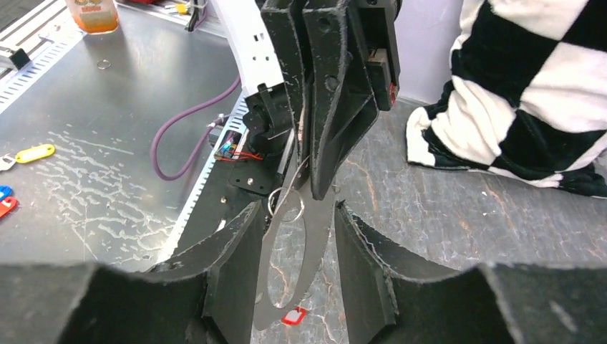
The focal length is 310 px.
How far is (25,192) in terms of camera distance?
1.442 feet

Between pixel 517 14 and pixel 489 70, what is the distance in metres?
0.093

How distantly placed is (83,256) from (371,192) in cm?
44.5

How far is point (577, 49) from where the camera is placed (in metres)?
0.402

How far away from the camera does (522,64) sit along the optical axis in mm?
457

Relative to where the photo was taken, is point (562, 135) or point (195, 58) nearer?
point (562, 135)

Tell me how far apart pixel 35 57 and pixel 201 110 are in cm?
32.2

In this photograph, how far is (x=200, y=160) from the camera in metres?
0.518

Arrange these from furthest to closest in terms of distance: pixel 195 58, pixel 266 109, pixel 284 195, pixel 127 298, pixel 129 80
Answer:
pixel 195 58 > pixel 129 80 > pixel 266 109 > pixel 284 195 > pixel 127 298

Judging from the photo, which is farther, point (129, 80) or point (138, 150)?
point (129, 80)

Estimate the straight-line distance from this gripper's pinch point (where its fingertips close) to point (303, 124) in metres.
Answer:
0.068

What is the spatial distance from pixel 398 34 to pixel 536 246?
49.2cm

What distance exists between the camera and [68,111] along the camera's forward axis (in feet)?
1.706

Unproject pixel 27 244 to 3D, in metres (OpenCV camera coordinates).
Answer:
(-0.363, 0.095, 0.406)

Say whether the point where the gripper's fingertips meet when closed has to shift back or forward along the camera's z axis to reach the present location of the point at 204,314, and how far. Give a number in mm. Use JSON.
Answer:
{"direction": "back", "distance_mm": 92}

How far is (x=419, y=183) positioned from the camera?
0.581 m

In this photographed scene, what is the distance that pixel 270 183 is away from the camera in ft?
1.676

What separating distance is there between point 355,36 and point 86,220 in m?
0.451

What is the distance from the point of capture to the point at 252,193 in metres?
0.502

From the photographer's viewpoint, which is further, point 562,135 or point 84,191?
point 562,135

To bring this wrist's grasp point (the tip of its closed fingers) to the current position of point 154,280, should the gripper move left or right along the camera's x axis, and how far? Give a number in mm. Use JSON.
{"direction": "left", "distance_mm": 18}

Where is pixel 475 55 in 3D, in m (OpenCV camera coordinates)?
(0.293, -0.198, 0.518)

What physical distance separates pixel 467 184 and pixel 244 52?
0.480 meters

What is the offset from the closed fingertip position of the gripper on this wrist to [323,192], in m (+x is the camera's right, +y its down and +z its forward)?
(0.017, -0.003, 0.066)

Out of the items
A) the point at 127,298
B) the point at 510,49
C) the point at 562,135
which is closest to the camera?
the point at 127,298

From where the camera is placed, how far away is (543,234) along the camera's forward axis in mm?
573

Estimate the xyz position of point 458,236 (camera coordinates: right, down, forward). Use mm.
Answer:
(273, 110, 538)
